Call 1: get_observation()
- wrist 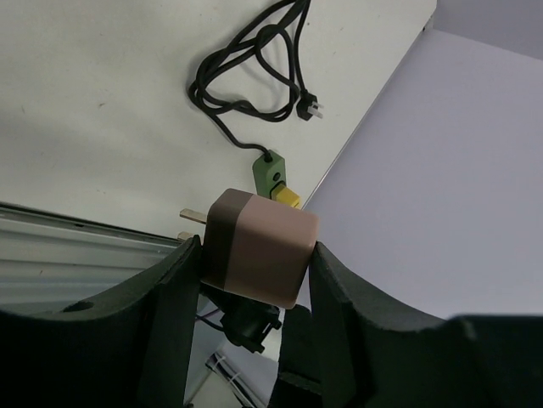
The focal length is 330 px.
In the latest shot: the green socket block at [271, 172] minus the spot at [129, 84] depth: 22.6 cm
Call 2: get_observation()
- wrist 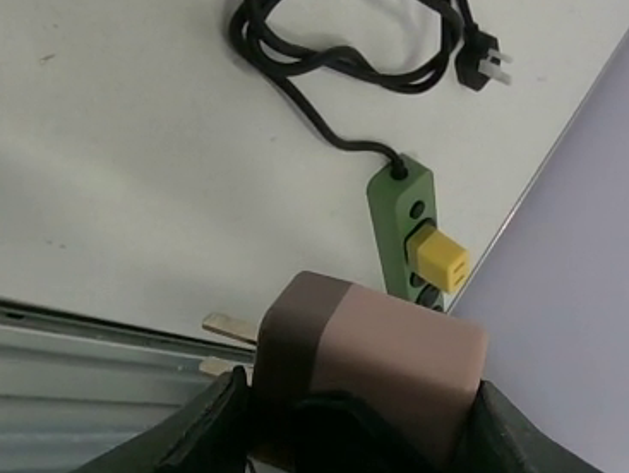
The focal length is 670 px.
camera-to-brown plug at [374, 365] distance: 13.0 cm
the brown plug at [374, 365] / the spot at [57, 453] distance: 34.2 cm
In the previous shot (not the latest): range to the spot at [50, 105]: 25.8 cm
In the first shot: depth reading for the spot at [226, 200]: 14.0 cm
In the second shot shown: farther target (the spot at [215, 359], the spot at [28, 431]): the spot at [215, 359]
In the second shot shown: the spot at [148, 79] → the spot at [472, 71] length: 27.3 cm
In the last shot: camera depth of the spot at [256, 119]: 40.1 cm
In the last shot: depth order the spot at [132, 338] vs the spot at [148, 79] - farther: the spot at [132, 338]
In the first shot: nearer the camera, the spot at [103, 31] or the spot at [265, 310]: the spot at [103, 31]
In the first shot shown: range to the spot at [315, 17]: 44.6 cm
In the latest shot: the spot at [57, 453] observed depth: 40.9 cm
